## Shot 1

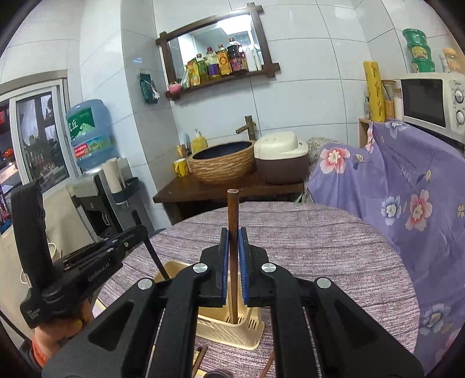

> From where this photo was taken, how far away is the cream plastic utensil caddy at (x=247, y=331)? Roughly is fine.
Estimated at 16 cm.
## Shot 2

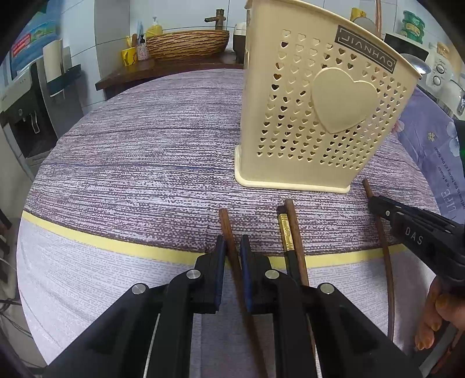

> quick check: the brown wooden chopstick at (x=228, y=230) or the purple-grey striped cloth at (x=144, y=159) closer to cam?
The brown wooden chopstick is closer to the camera.
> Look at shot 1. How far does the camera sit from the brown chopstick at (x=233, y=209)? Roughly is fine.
12 cm, roughly.
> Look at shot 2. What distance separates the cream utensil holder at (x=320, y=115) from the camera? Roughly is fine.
About 10 cm.
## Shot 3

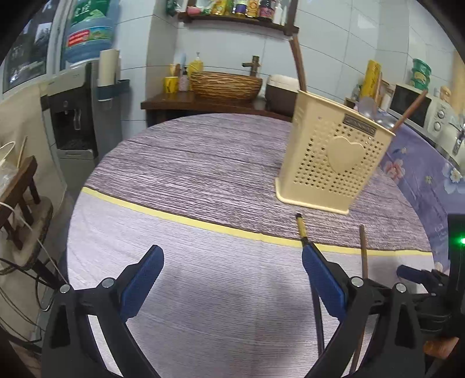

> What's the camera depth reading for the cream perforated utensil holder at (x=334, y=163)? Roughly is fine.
It's 20 cm away.
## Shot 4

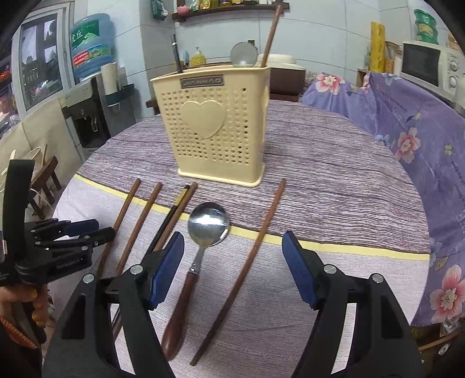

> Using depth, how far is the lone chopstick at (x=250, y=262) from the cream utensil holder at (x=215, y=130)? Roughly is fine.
~15 cm
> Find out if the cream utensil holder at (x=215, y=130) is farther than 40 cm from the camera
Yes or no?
no
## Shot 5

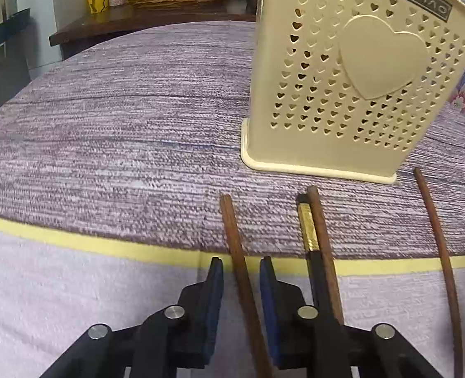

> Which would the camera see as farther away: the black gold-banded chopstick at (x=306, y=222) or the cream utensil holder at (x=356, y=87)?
The black gold-banded chopstick is further.
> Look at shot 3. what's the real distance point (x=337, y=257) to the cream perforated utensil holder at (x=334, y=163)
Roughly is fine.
approx 12 cm
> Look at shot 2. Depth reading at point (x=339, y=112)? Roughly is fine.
Its depth is about 10 cm.
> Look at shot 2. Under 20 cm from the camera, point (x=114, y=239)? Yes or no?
yes
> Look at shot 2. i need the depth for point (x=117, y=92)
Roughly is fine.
Its depth is about 55 cm.
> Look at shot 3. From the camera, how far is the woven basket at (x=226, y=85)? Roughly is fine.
69 cm from the camera.
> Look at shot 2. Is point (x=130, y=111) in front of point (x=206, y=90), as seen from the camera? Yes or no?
yes
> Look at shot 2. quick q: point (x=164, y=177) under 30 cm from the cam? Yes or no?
yes
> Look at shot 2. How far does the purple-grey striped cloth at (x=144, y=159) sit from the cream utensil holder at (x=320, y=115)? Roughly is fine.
About 18 cm, straight-line.
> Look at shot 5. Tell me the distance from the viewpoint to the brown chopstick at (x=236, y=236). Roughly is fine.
Roughly 14 cm.
